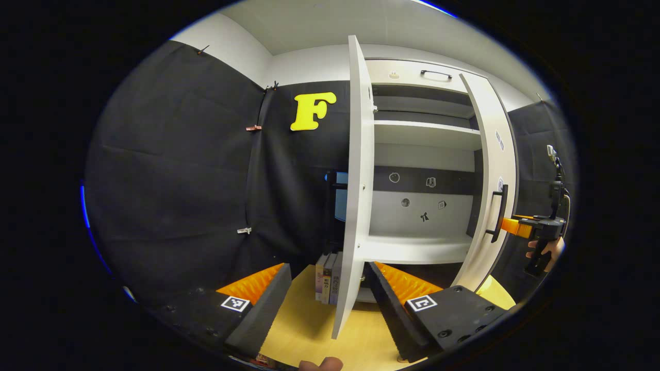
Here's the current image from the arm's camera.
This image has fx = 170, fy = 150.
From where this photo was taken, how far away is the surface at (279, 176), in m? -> 0.921 meters.
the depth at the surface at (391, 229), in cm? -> 67.3 centimeters.
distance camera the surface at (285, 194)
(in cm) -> 92.3 centimeters.
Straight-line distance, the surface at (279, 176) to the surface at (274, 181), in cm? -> 4.5 centimeters.
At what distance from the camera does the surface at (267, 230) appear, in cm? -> 93.0 centimeters.
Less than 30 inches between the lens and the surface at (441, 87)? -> Yes.
